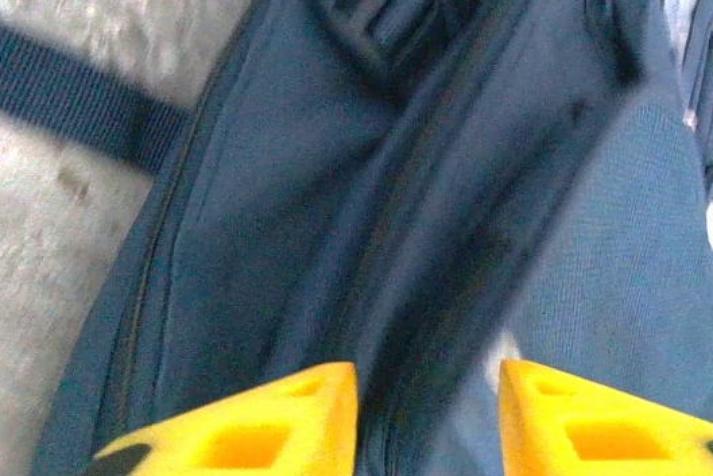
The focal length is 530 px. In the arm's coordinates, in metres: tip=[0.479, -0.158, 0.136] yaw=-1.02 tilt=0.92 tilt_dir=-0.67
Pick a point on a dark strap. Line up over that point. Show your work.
Dark strap: pixel (73, 97)
Where the gripper would land: (205, 292)
Offset right in the image ≈ -0.014 m
Offset up in the image ≈ 0.051 m
Image right, in the arm's axes = (cos(yaw), sin(yaw)) = (cos(-1.02), sin(-1.02)) = (0.523, -0.852)
Image up, in the arm's axes = (-sin(yaw), cos(yaw)) = (0.852, 0.523)
Move = offset right × image right + offset up × image up = -0.014 × (0.523, -0.852) + 0.051 × (0.852, 0.523) = (0.036, 0.039) m
Goal = tip + move = (0.479, -0.158) + (0.036, 0.039) = (0.515, -0.119) m
Length of the move = √(0.036² + 0.039²) = 0.053 m
Already lined up (within 0.02 m)? 0.053 ≥ 0.02, so no
